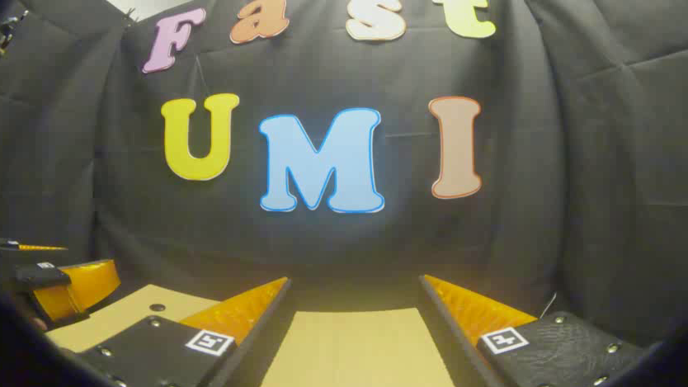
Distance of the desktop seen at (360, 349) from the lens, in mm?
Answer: 492 mm.
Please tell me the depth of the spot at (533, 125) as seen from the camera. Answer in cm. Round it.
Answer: 55 cm.
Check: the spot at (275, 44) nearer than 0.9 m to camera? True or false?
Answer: True.
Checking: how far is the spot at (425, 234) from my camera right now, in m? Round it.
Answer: 0.61 m.
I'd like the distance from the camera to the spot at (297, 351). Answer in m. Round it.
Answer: 0.49 m.
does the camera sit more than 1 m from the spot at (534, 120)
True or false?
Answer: False.
